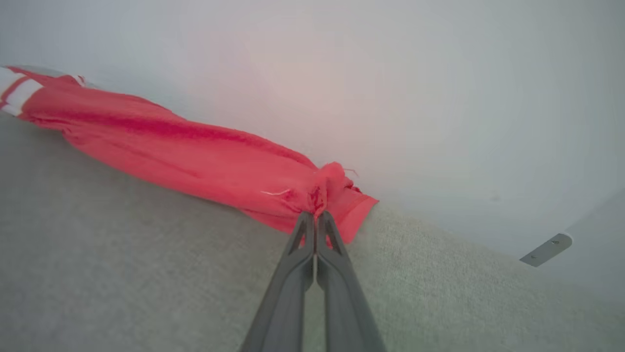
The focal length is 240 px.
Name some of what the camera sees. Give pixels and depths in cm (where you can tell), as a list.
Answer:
- small metal bracket [545,249]
- garment [195,157]
- pale wall [342,73]: 32.9 cm

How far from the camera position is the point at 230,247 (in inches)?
7.77

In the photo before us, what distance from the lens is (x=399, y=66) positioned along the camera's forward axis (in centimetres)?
29.9

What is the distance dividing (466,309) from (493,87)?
24.3 cm

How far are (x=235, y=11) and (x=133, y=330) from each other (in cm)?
37.2

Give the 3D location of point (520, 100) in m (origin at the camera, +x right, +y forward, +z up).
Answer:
(0.244, 0.272, 0.087)

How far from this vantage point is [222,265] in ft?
0.609

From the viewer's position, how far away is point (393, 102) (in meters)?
0.330

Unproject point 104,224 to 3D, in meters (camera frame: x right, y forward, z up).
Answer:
(-0.173, 0.196, -0.040)

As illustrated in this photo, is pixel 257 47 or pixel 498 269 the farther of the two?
pixel 257 47

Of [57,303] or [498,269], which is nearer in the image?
[57,303]

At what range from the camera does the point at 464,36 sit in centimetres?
25.6

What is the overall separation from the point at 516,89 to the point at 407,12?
0.500 feet

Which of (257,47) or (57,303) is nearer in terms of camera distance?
(57,303)

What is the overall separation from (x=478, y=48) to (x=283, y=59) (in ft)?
0.794

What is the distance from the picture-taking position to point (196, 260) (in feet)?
0.607

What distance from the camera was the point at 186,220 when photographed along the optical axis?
0.209 meters

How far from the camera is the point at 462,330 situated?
0.181m
